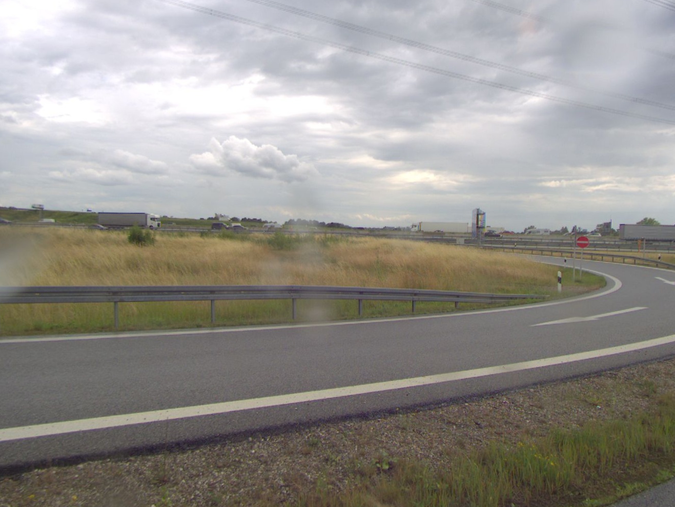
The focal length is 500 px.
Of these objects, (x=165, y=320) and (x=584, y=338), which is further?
(x=165, y=320)

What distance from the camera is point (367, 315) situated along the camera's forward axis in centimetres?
1293

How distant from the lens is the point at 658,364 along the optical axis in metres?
6.90

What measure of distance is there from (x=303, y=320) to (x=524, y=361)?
5.20m

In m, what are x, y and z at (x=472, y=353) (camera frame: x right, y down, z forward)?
(1.94, 1.38, 7.27)

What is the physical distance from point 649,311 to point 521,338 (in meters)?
6.90

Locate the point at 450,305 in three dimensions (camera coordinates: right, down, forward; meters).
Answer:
(3.31, 1.46, 14.78)

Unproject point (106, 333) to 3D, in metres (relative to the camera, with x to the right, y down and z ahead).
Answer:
(-4.03, 1.35, 8.74)

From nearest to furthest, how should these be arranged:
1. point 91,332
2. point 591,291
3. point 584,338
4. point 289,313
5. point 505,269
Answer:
point 584,338, point 91,332, point 289,313, point 591,291, point 505,269

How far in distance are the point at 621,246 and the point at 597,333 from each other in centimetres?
2594

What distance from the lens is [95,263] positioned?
1984cm

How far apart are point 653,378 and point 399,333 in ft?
13.4

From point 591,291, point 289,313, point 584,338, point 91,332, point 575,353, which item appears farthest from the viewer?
point 591,291

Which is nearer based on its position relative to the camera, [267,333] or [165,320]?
[267,333]

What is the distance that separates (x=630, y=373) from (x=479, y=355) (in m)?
1.84

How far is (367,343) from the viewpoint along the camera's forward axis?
27.2 feet

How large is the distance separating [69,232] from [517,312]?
43946 millimetres

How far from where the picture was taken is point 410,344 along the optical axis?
308 inches

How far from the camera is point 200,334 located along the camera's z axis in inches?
349

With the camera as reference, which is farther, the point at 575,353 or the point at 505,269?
the point at 505,269

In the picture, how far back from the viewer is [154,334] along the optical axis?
8.68m

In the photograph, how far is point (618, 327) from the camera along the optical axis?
10.3 m

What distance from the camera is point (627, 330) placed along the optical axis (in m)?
10.1
